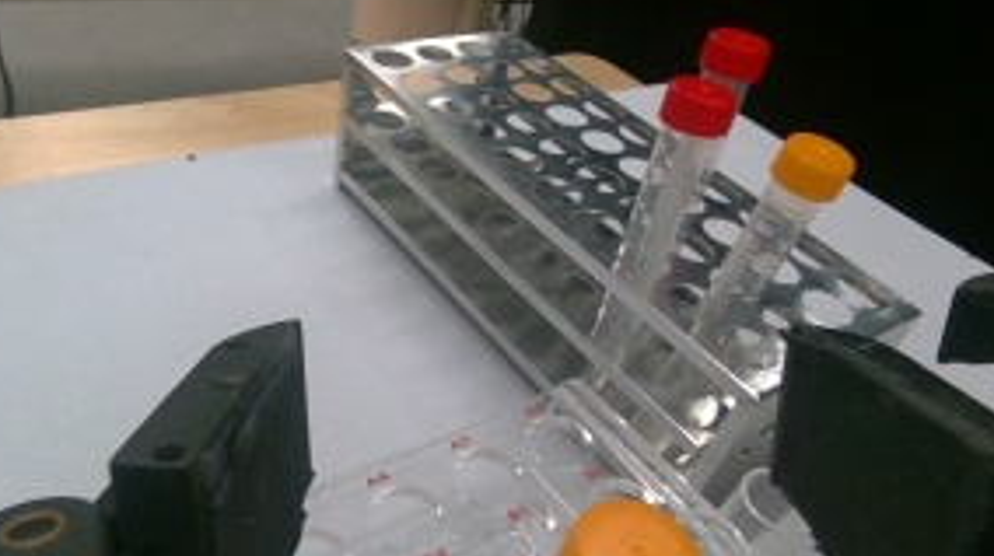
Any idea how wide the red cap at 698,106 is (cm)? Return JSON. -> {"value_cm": 2.0}
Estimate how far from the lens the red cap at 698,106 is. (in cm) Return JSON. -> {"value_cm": 21.7}
